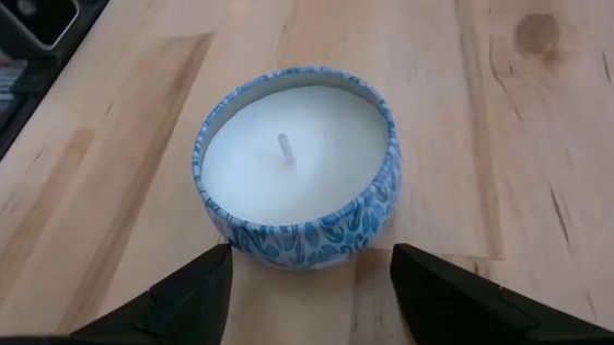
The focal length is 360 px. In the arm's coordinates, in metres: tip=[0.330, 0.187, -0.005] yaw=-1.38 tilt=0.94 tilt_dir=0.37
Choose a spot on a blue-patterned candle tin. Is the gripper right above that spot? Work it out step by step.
Blue-patterned candle tin: at (299, 169)
Spot straight below the gripper: (320, 256)
Offset right in the picture ~ -0.002 m
Offset up in the picture ~ 0.021 m
Picture right, in the arm's axes = (cos(yaw), sin(yaw)) = (cos(-1.38), sin(-1.38)) = (0.190, -0.982)
Picture up, in the arm's axes = (-sin(yaw), cos(yaw)) = (0.982, 0.190)
Move = offset right * picture right + offset up * picture up = -0.002 * (0.190, -0.982) + 0.021 * (0.982, 0.190) = (0.020, 0.006) m
New position = tip + move = (0.330, 0.187) + (0.020, 0.006) = (0.350, 0.193) m
Distance to move = sqrt(0.020**2 + 0.006**2) = 0.021 m
Lined up (within 0.02 m)? 0.021 >= 0.02, so no
